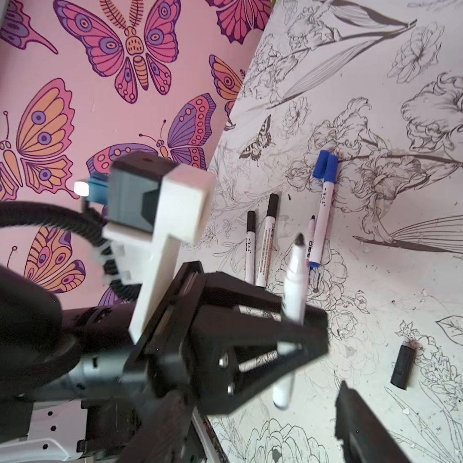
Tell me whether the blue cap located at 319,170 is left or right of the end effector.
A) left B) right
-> B
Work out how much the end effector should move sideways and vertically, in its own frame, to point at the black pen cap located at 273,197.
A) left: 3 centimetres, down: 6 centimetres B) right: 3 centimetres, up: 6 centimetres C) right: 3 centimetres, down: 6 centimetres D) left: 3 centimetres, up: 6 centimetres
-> C
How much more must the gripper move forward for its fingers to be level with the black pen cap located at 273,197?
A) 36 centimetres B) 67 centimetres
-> A
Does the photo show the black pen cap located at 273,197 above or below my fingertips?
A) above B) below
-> A
